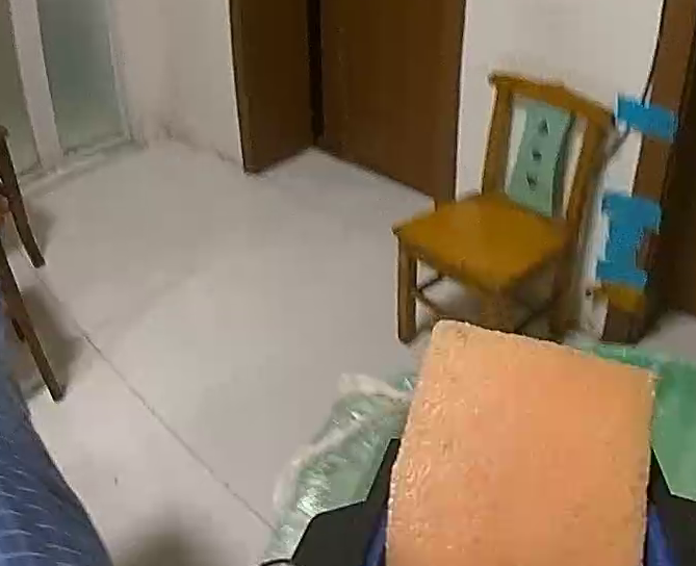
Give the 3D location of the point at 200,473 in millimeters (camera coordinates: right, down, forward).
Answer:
(-296, 352, 1170)

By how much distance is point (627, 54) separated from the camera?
1032 millimetres

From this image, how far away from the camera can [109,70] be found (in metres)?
2.354

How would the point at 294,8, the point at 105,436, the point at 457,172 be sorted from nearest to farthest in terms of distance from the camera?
the point at 105,436
the point at 457,172
the point at 294,8

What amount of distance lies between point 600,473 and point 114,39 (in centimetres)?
258.5

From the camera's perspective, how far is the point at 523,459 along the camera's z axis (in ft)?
0.316

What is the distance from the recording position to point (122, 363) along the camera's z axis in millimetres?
1442

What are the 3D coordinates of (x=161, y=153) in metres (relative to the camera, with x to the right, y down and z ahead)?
(-0.747, -0.496, 2.414)

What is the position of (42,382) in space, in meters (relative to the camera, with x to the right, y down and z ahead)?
(-0.747, 0.219, 1.402)

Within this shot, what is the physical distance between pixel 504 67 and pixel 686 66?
399 mm

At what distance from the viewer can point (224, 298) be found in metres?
1.622

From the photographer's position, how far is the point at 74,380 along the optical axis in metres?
1.409

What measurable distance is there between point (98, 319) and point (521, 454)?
1643mm

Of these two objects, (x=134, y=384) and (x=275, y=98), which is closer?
(x=134, y=384)

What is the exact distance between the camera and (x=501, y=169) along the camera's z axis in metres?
1.327

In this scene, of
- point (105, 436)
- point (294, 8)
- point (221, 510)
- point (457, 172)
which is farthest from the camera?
point (294, 8)

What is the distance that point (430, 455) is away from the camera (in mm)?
99

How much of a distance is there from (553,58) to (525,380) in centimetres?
120.1

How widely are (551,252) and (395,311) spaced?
0.456 m

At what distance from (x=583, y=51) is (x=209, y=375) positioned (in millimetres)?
1020

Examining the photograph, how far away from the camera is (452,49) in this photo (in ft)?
4.369

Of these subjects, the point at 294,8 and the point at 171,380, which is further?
the point at 294,8

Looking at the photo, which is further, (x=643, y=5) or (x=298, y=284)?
(x=298, y=284)
